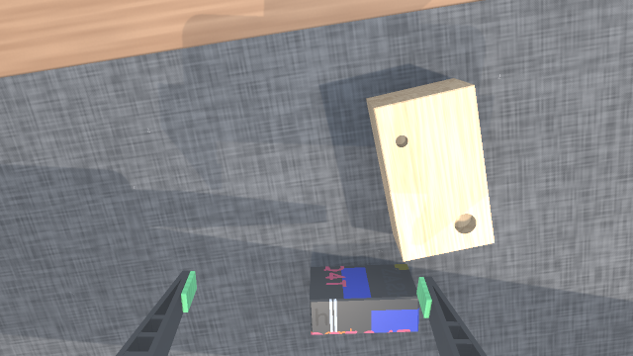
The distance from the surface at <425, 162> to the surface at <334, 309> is 8.2 cm.
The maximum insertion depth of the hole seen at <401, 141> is 0.6 cm.
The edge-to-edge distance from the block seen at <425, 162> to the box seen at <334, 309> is 1.7 cm.
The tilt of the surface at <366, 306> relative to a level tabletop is 0 deg.
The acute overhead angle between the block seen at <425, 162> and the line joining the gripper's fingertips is 75 deg.
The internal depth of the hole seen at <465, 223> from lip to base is 0.7 cm.
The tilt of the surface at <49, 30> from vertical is 90 deg.
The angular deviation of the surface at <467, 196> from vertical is 90 deg.
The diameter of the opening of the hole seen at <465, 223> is 1.0 cm.
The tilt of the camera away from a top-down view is 17 deg.
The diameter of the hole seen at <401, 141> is 0.5 cm.
